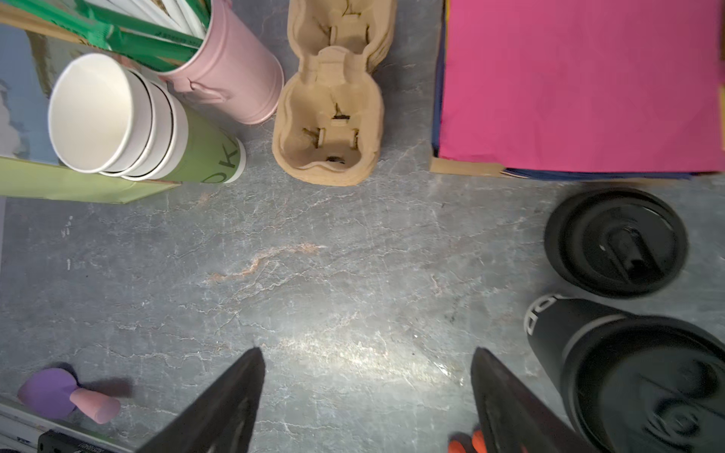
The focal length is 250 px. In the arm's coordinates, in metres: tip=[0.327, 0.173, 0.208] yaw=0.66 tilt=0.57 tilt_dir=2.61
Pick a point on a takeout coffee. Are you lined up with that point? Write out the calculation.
Takeout coffee: pixel (642, 378)
Where the gripper would land: (404, 276)
Error right in the picture ≈ 0.135 m
Error up in the picture ≈ -0.030 m
Picture right, in the arm's axes = (cos(yaw), sin(yaw)) = (cos(0.66), sin(0.66)) = (0.790, 0.613)
Picture up, in the arm's axes = (-sin(yaw), cos(yaw)) = (-0.613, 0.790)
Move = error right · picture right + error up · picture up = 0.135 · (0.790, 0.613) + (-0.030) · (-0.613, 0.790) = (0.125, 0.059) m
Target = tip + move = (0.327, 0.173) + (0.125, 0.059) = (0.452, 0.232) m
Length of the move = √(0.125² + 0.059²) = 0.138 m
Lined up (within 0.02 m)? 0.138 ≥ 0.02, so no
